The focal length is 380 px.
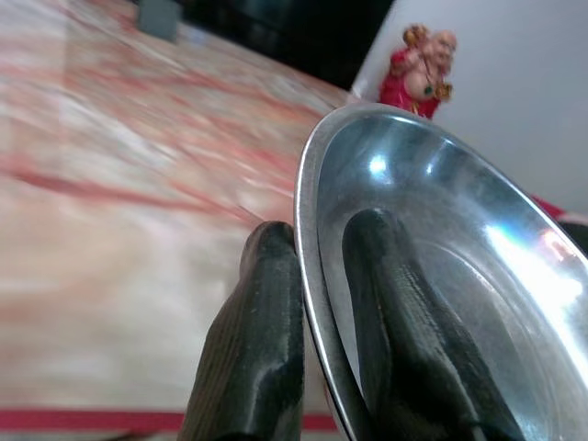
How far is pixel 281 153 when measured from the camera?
0.44 meters

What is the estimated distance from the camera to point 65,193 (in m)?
0.23

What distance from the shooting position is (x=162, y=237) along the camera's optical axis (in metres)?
0.24

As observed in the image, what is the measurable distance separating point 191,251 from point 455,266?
0.510 feet

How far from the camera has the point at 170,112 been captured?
0.40 m

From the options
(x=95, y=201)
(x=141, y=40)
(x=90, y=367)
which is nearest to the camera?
(x=90, y=367)

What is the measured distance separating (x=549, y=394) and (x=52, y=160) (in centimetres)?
31.5

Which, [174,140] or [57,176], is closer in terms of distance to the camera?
[57,176]

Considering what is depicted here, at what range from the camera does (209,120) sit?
431 mm

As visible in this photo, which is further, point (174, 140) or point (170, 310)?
point (174, 140)

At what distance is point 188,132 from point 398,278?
1.151 ft

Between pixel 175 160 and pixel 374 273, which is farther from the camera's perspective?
pixel 175 160

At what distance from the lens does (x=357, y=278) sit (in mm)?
82

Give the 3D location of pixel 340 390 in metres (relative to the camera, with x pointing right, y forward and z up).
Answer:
(0.008, 0.068, -0.031)

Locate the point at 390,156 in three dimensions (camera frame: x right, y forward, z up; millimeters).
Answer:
(44, 178, 31)

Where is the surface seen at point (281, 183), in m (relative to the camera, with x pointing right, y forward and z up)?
(-0.017, 0.372, 0.039)

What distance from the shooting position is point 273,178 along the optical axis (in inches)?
14.76

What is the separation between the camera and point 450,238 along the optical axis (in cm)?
19.4

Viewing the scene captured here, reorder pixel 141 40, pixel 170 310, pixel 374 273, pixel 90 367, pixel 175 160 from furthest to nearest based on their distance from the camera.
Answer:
pixel 141 40, pixel 175 160, pixel 170 310, pixel 90 367, pixel 374 273

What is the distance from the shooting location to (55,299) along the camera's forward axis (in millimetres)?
174

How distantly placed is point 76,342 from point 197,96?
38.7 cm

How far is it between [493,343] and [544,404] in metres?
0.03

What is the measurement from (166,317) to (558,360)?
190 mm
